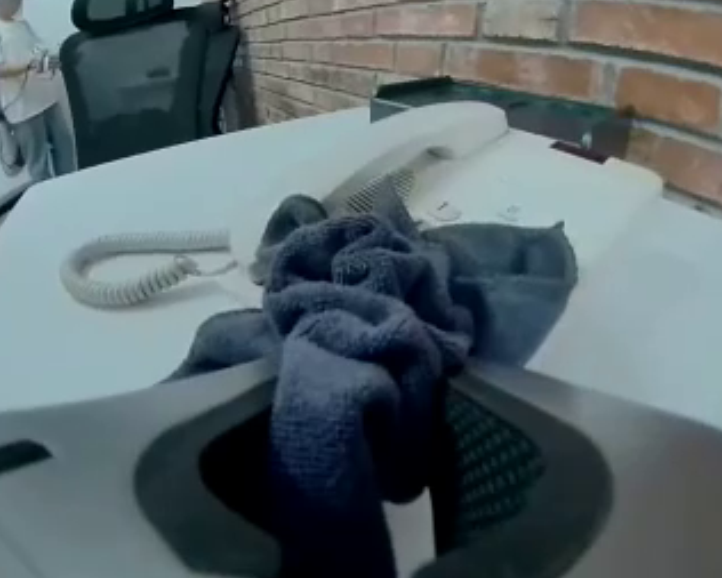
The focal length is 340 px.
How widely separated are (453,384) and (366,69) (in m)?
0.655

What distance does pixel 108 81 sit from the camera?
77.2 centimetres

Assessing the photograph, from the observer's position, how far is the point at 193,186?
35.6cm

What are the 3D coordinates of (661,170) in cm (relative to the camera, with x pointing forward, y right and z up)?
(25.2, 29.0, 9.5)

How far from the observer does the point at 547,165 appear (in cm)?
17.9

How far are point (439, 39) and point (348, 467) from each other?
517 mm

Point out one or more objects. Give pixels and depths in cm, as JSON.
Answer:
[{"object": "telephone", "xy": [476, 179], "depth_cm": 18.9}, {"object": "dark blue cloth", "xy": [350, 350], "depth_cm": 9.1}]

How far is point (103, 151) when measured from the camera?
33.75 inches

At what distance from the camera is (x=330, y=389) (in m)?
0.083

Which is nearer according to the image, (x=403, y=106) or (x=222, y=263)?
(x=222, y=263)

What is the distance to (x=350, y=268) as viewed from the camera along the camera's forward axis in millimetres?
106

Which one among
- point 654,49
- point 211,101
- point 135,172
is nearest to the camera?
point 654,49

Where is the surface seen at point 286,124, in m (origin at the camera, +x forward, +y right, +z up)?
(0.533, -0.131, 0.272)

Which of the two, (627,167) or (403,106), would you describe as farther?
(403,106)

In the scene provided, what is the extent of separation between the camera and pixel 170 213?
30.6 centimetres

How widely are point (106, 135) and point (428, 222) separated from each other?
111.0 centimetres

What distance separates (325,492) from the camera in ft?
0.266

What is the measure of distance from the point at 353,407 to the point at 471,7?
474 millimetres
